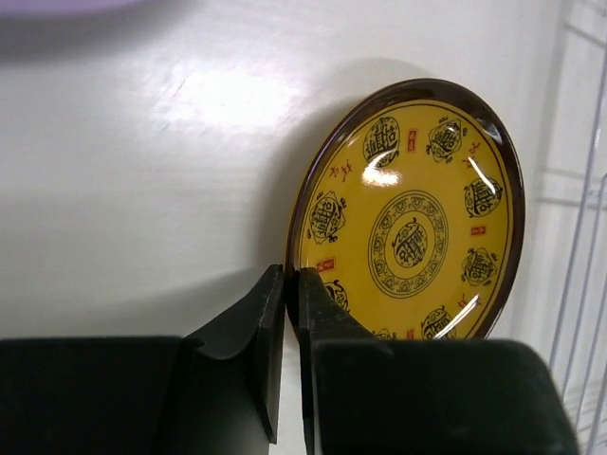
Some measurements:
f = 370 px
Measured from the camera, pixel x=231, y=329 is 8.4 centimetres away.
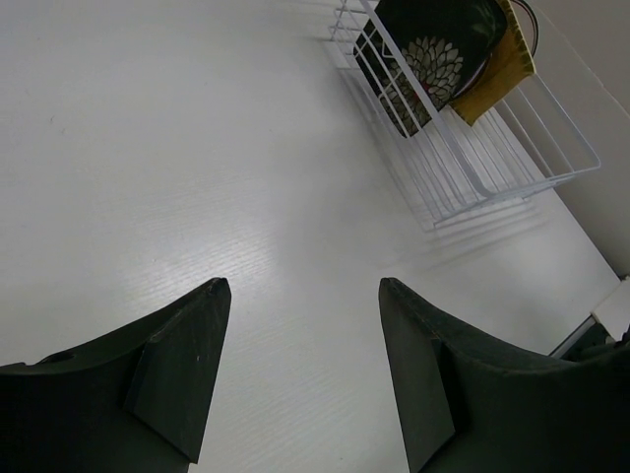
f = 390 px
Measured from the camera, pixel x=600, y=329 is 58.2 centimetres away.
